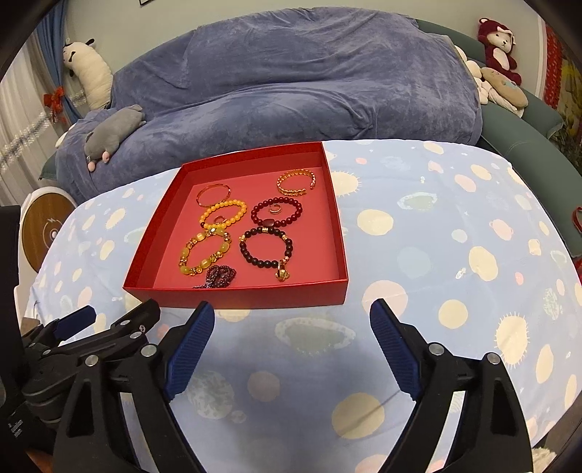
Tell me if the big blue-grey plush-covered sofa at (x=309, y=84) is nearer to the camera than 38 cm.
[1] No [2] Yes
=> [1]
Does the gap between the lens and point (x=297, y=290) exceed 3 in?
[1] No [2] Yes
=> [2]
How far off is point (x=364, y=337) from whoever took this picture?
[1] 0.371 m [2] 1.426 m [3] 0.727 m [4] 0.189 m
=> [4]
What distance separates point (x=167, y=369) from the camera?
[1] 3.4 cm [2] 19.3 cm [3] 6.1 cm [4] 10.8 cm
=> [3]
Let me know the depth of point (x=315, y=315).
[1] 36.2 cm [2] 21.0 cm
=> [2]
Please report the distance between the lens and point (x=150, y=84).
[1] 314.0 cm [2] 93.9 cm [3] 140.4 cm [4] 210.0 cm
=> [2]
